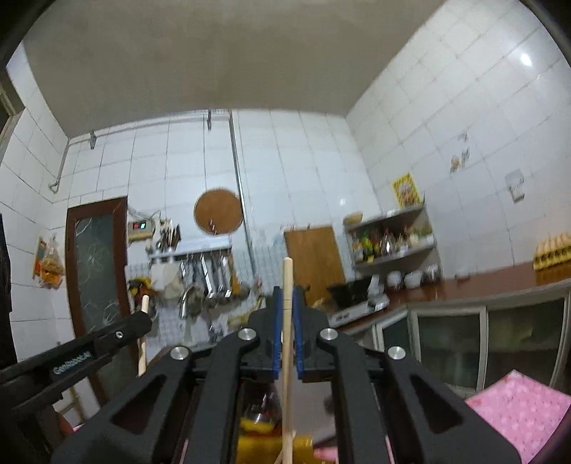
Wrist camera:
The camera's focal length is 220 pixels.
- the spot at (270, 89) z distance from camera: 67.3 inches
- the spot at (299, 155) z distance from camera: 76.3 inches
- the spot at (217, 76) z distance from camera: 55.6 inches
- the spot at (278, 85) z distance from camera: 66.2 inches
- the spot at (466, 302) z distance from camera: 30.4 inches
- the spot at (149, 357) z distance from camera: 45.0 inches
